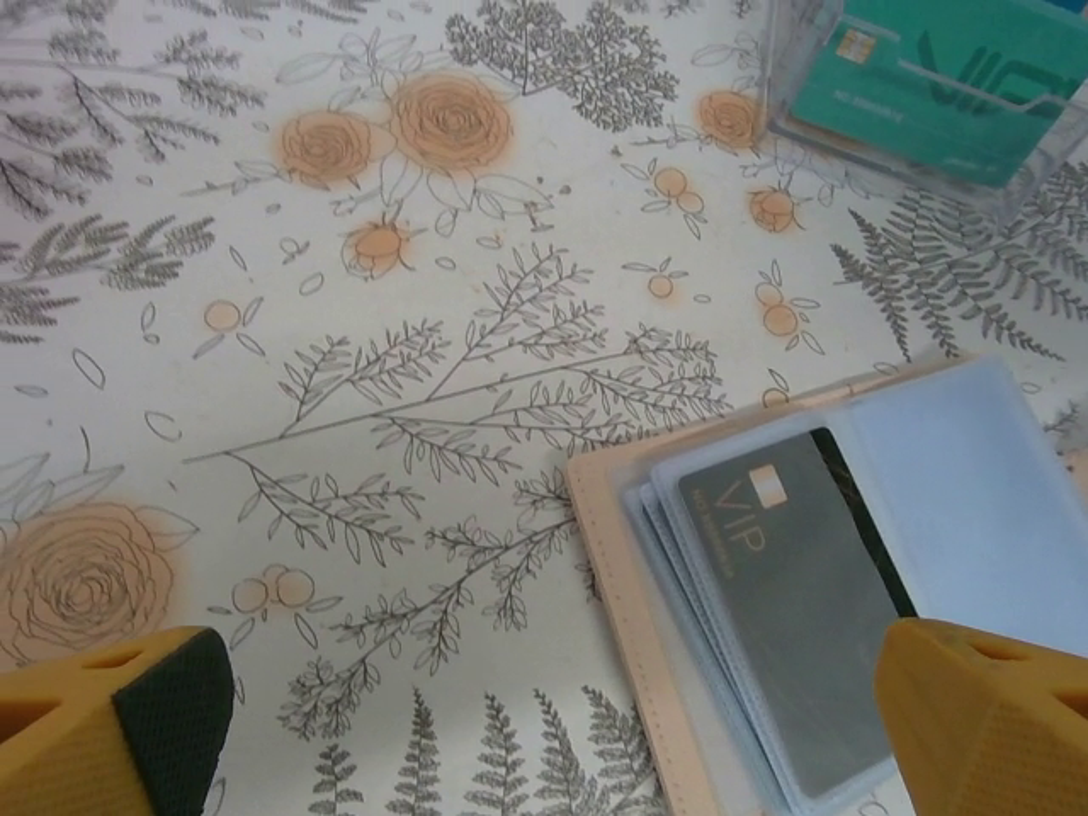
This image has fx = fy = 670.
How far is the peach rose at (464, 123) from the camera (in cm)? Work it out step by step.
Physical size: about 3.9 cm
Edges: (393, 123), (509, 123)
Size in pixels = 509 - 393 = 116 px
Depth = focal length * physical size / size in pixels = 670 * 3.9 / 116 = 22.5 cm
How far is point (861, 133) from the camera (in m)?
0.25
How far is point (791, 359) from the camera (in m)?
0.22
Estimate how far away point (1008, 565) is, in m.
0.20
